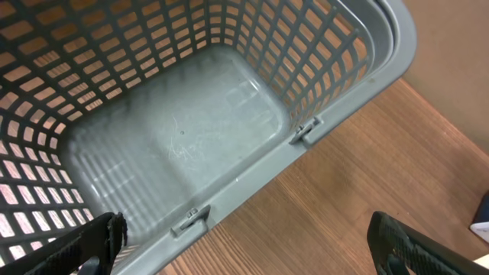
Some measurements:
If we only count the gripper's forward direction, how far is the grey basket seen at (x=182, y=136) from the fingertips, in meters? I'd say 0.317m.
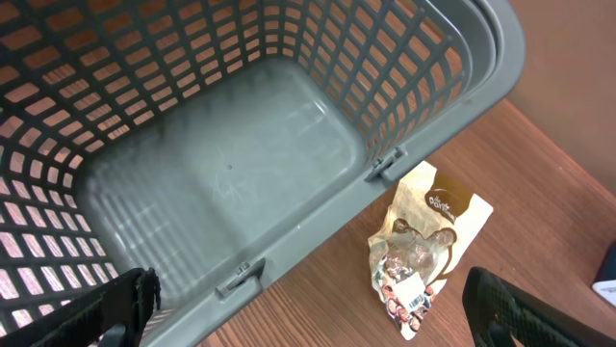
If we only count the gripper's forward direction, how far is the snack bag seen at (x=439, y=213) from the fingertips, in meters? I'd say 0.295m.
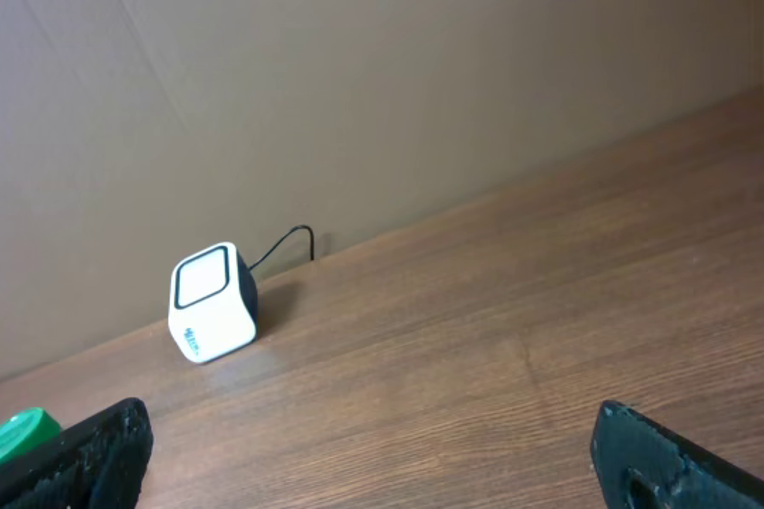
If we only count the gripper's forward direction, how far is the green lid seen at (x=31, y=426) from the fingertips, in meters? I'd say 0.208m.
